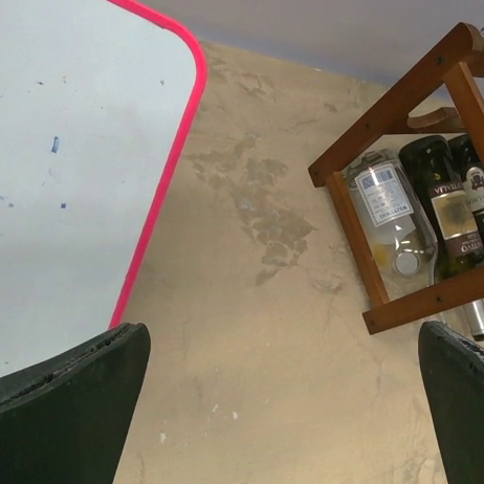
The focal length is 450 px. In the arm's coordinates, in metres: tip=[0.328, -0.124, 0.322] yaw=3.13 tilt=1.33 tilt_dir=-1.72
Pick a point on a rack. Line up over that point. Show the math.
Rack: pixel (451, 65)
Going straight down, the gripper lands at: (116, 421)
Offset right in the picture ≈ 0.196 m
Offset up in the picture ≈ 0.297 m
Picture right, in the arm's axes = (cos(yaw), sin(yaw)) = (cos(3.13), sin(3.13)) = (-1.000, 0.012)
Picture up, in the arm's axes = (-sin(yaw), cos(yaw)) = (-0.012, -1.000)
Move = offset right * picture right + offset up * picture up = 0.196 * (-1.000, 0.012) + 0.297 * (-0.012, -1.000) = (-0.200, -0.295) m
Goal = tip + move = (0.328, -0.124) + (-0.200, -0.295) = (0.128, -0.419) m
Distance to move = sqrt((-0.200)^2 + (-0.295)^2) = 0.356 m
Lined up to begin with (within 0.02 m)? 0.356 >= 0.02, so no
